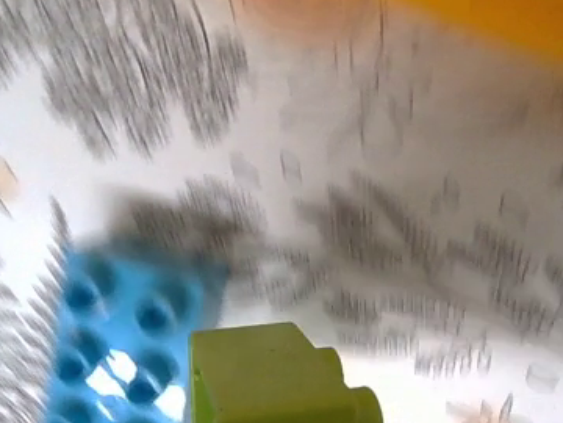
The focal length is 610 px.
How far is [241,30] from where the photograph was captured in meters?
0.134

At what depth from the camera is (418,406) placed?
0.446 ft

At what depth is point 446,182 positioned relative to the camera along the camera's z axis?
13.0cm

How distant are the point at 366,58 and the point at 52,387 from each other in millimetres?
98

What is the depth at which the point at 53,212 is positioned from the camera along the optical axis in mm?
148

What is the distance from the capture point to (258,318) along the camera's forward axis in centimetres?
14.1

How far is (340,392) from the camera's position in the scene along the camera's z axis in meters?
0.085

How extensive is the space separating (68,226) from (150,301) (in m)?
0.036

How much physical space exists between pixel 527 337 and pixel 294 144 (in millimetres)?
65

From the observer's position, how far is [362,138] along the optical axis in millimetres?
131

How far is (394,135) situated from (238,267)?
4.6cm

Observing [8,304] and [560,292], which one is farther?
[8,304]

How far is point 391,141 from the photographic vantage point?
0.130m

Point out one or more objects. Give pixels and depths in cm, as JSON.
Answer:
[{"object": "lime green brick", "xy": [271, 409], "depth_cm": 8.1}, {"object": "blue brick", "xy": [114, 362], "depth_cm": 12.7}]

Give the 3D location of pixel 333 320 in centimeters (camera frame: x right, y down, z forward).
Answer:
(1.2, 2.5, 13.8)

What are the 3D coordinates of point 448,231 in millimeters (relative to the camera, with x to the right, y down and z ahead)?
(36, 4, 130)

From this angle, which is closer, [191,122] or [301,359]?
[301,359]

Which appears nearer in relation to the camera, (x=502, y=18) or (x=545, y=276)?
(x=502, y=18)
